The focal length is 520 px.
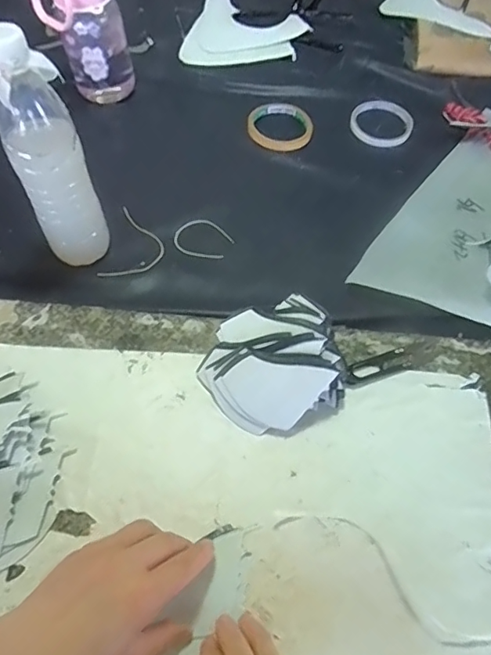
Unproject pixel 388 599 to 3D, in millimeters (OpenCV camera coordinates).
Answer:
(104, 199, 373)

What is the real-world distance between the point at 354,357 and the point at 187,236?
24.5 centimetres

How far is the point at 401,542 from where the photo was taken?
394 mm

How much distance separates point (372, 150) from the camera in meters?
0.682

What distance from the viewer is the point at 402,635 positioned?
1.181 ft

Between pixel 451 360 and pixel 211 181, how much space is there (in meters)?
0.363

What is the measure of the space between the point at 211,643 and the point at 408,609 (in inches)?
5.63

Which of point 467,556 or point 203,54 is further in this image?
point 203,54

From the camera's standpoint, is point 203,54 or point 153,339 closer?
point 153,339

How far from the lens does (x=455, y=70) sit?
766mm

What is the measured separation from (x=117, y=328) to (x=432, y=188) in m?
0.423

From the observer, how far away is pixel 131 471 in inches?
16.81

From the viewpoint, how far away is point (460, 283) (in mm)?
549

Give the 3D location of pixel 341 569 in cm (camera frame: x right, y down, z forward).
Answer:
(7.2, 18.2, 38.6)

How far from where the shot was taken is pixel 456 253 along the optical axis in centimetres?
58.0

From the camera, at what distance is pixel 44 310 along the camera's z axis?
51.2 centimetres

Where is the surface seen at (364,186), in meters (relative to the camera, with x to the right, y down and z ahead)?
(0.148, -0.175, 0.641)

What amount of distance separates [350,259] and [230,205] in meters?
0.167

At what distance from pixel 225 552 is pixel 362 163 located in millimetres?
501

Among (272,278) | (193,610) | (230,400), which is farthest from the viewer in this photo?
(272,278)

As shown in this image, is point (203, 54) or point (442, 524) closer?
point (442, 524)

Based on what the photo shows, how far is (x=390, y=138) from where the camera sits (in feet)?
2.292

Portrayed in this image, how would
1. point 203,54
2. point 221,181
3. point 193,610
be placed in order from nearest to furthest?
point 193,610, point 221,181, point 203,54
